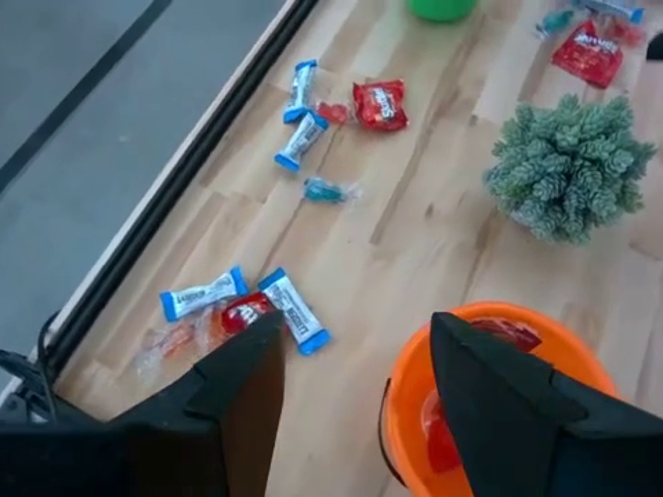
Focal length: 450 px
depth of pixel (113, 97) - 166.6 centimeters
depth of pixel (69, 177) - 153.3 centimeters
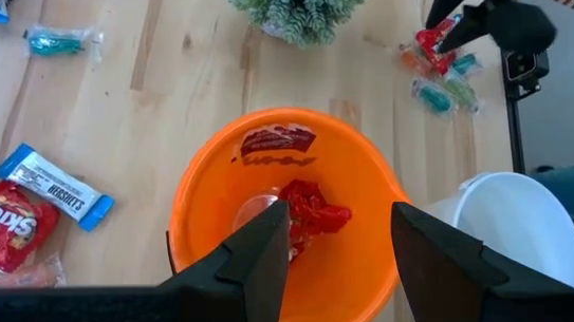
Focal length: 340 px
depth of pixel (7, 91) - 34.1 centimeters
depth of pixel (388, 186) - 25.8 centimeters
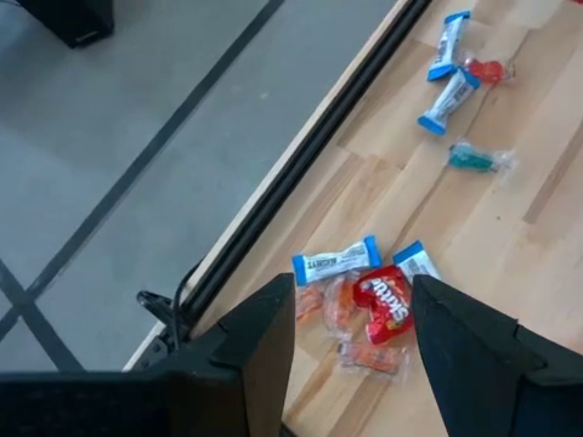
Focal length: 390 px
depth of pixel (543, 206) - 37.3 centimeters
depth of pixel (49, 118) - 200.9 centimeters
